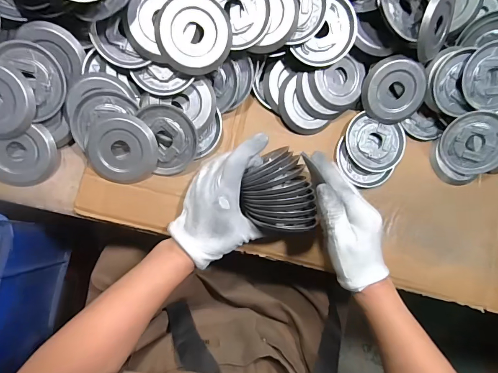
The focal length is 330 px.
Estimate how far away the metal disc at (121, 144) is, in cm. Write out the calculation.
Opposite edges: (85, 148), (158, 148)
True size: about 8.9 cm
Size in the image = 158 - 85 = 73 px
Distance from the camera = focal length * true size / size in the image = 330 * 8.9 / 73 = 40.2 cm
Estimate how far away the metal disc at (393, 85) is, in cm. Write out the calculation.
Opposite edges: (393, 55), (393, 123)
True size: about 9.0 cm
Size in the image = 123 - 55 = 68 px
Distance from the camera = focal length * true size / size in the image = 330 * 9.0 / 68 = 43.7 cm
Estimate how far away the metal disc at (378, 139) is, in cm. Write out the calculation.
Opposite edges: (344, 140), (405, 140)
True size: about 8.5 cm
Size in the image = 405 - 344 = 61 px
Distance from the camera = focal length * true size / size in the image = 330 * 8.5 / 61 = 46.0 cm
